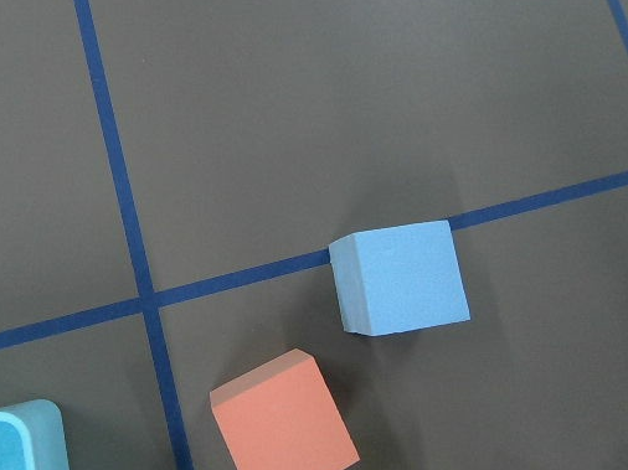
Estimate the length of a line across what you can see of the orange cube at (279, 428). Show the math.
True size ≈ 6.3 cm
Endpoints: (229, 451), (335, 403)
Size in pixels = √((335 - 229)² + (451 - 403)²) = 116 px
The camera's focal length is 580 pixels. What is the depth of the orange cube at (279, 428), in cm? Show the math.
Distance = focal length · true size / size in pixels = 580 · 6.3 / 116 = 31.5 cm
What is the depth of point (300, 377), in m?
0.32
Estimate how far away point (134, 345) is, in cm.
36.8
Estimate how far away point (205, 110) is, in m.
0.40
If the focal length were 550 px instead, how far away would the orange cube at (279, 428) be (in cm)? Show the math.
Distance = focal length · true size / size in pixels = 550 · 6.3 / 116 = 29.9 cm
